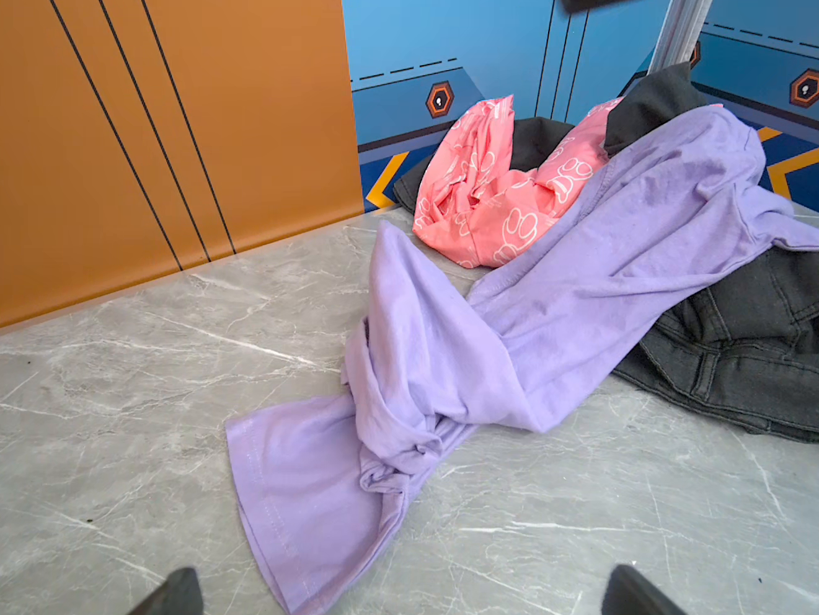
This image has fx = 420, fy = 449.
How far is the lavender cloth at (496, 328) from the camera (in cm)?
36.2
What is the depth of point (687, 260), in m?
0.364
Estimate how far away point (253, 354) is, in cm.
44.0
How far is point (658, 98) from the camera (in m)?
0.443
